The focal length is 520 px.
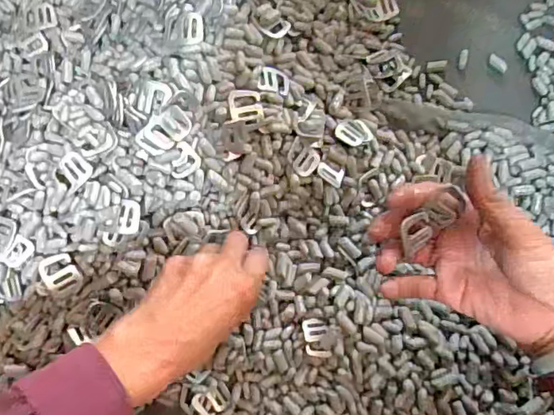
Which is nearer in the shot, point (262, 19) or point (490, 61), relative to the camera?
point (262, 19)

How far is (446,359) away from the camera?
0.435m

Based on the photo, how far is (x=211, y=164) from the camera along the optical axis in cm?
41.3

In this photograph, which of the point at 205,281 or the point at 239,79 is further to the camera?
the point at 239,79

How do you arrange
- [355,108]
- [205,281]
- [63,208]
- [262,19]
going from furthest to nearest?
[355,108] → [262,19] → [63,208] → [205,281]

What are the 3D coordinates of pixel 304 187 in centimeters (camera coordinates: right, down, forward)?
(2.4, -1.8, 45.8)

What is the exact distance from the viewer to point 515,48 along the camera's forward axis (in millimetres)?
507

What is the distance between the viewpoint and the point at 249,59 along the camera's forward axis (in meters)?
0.415

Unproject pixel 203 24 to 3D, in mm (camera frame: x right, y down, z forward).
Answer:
(-59, -148, 410)

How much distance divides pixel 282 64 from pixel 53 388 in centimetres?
30.4

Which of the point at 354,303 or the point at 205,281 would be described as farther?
the point at 354,303

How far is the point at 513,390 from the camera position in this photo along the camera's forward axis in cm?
45.2

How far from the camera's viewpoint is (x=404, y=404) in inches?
17.39

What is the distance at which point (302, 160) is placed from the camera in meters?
0.445

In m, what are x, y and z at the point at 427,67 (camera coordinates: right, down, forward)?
(0.144, -0.134, 0.500)

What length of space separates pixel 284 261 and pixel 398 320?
0.351 feet

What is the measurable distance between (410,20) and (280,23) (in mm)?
156

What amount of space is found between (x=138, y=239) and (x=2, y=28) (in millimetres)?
274

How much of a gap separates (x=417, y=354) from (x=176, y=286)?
21.2cm

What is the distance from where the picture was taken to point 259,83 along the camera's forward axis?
41.9 centimetres

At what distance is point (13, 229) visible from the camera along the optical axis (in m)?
0.401

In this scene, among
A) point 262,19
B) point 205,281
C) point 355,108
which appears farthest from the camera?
point 355,108

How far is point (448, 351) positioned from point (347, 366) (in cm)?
8.3
